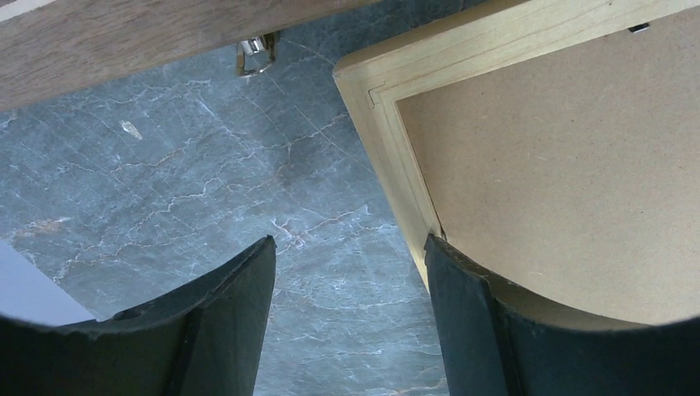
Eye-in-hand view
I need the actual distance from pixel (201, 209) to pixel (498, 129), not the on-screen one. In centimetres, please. 14.5
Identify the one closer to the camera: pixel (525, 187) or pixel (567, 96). pixel (567, 96)
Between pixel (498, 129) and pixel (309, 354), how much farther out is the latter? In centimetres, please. 14.8
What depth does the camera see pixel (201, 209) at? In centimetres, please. 18.3
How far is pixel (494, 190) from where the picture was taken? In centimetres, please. 13.8
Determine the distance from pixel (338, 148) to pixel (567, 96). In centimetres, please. 8.2
